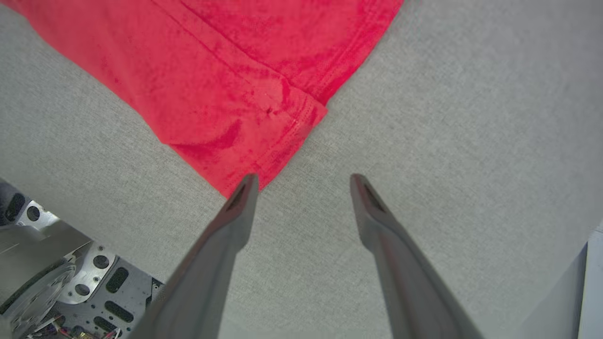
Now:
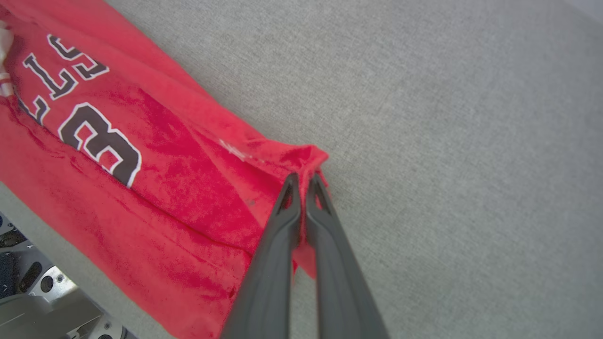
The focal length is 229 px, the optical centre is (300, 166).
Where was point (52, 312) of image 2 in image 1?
[45, 239]
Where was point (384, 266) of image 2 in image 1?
[352, 212]
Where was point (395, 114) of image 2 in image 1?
[382, 66]
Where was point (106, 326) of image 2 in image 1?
[100, 249]
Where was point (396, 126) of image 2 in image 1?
[381, 81]
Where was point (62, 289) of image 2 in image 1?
[50, 218]
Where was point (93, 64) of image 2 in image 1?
out of view
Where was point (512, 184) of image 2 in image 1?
[479, 146]
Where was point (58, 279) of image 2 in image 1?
[44, 210]
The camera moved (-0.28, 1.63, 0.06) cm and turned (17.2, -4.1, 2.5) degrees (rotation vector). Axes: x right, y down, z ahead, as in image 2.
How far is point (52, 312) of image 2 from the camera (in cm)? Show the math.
Same point in image 1: (45, 239)
Lens distortion: too large to triangulate
Estimated depth ≈ 30.8 cm
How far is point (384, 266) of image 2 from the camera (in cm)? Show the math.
Same point in image 1: (352, 212)
Lens distortion: small
Corrected for the turn = (352, 212) rotated by (-17.2, 4.1, -2.5) degrees = (381, 289)
Disparity in y = 289 - 266 = 23 px
Pixels from centre = 289 - 166 = 123 px
Depth = (focal length * move down - pixels from centre * move ahead) / disparity = (229 * 1.63 - 123 * 0.06) / 23 = (373.27 - 7.38) / 23 = 365.89 / 23 = 15.9 cm
